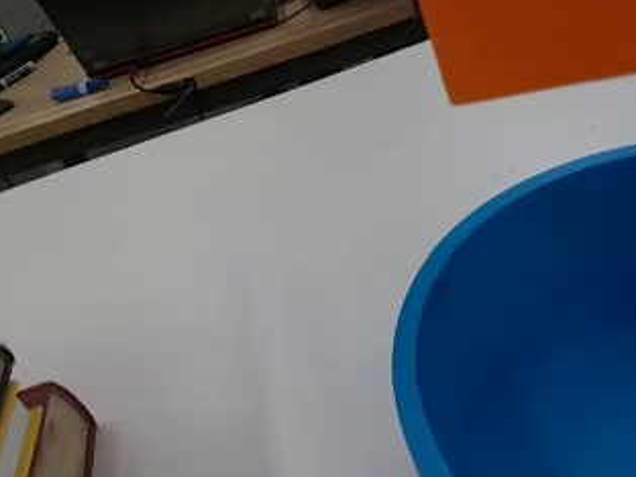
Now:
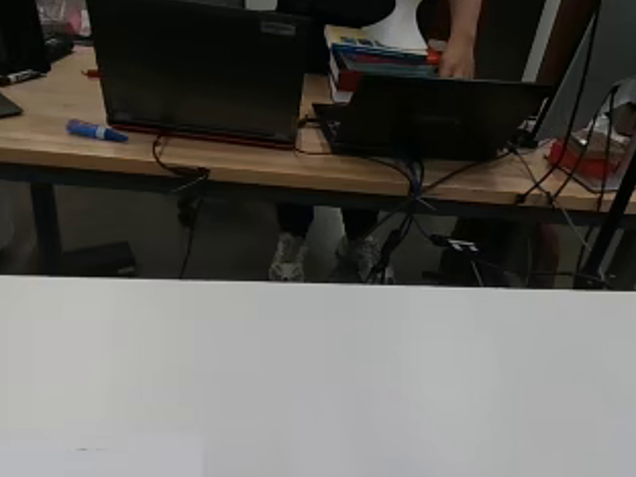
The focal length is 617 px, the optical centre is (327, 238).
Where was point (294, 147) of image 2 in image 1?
[276, 21]
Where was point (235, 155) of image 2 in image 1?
[218, 54]
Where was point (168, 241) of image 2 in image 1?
hidden
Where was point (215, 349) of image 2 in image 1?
[161, 190]
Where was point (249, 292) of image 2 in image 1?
[199, 129]
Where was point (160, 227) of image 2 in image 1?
hidden
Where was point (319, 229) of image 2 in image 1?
hidden
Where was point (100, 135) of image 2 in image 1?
[83, 90]
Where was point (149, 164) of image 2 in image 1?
[135, 96]
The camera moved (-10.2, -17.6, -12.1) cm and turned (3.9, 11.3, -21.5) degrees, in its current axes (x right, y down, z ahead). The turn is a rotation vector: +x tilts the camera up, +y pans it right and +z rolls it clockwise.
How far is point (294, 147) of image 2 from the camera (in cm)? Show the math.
Same point in image 1: (276, 21)
Lens distortion: small
Corrected for the turn = (276, 21) rotated by (-3.9, -11.3, 21.5) degrees = (232, 36)
Disparity in y = 36 - 147 = -111 px
Pixels from centre = 36 - 238 = -202 px
Depth = (focal length * move down - pixels from centre * move ahead) / disparity = (617 * (-17.6) - (-202) * (-12.1)) / (-111) = (-10859.2 - 2444.2) / (-111) = -13303.4 / (-111) = 119.9 cm
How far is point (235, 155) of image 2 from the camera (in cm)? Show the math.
Same point in image 1: (218, 54)
Lens distortion: small
Corrected for the turn = (218, 54) rotated by (-3.9, -11.3, 21.5) degrees = (164, 41)
Disparity in y = 41 - 155 = -114 px
Pixels from centre = 41 - 238 = -197 px
Depth = (focal length * move down - pixels from centre * move ahead) / disparity = (617 * (-17.6) - (-197) * (-12.1)) / (-114) = (-10859.2 - 2383.7) / (-114) = -13242.9 / (-114) = 116.2 cm
